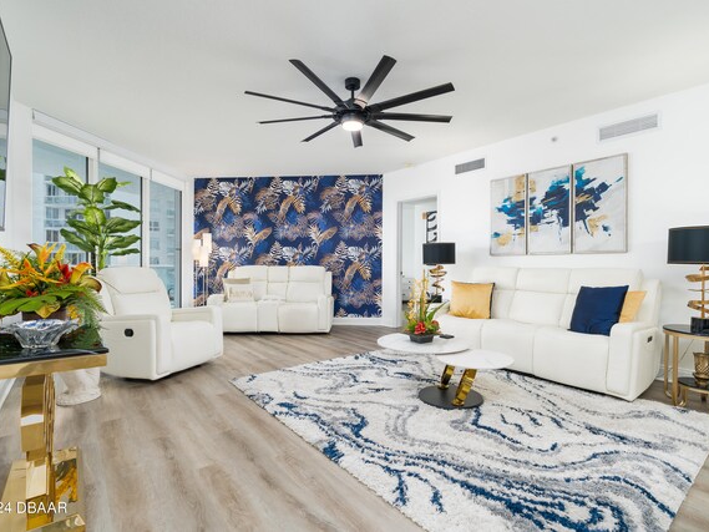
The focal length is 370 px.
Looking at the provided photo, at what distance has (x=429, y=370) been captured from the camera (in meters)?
3.57

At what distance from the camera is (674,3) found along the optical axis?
6.84ft

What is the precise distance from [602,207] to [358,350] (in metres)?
3.09

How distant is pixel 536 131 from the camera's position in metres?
4.22

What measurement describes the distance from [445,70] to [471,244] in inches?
103

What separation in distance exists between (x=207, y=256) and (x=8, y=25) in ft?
13.1

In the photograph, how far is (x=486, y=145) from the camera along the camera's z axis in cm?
474

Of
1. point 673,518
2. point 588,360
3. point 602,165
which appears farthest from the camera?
point 602,165

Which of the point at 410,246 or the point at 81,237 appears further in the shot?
the point at 410,246

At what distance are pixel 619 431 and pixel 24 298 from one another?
3.22m

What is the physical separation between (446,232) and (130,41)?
413 centimetres

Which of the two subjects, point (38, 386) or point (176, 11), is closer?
point (38, 386)

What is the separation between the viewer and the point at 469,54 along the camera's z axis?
2643 mm

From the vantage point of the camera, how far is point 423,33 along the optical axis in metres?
2.41

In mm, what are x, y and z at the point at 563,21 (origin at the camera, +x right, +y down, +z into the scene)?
(1329, -1546, 2271)

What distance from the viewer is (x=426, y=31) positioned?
7.86ft

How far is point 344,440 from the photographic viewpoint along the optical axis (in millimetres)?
2192

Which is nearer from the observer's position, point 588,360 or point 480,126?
point 588,360

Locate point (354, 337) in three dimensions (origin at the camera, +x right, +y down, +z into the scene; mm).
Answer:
(9, 1032, 5303)

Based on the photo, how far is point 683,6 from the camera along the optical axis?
83.2 inches

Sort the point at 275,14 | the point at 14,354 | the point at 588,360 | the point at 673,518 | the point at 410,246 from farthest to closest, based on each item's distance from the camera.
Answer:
the point at 410,246
the point at 588,360
the point at 275,14
the point at 673,518
the point at 14,354

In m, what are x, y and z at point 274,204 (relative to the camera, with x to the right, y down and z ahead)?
(-1.40, -1.08, 6.53)

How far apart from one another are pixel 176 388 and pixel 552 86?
416 cm
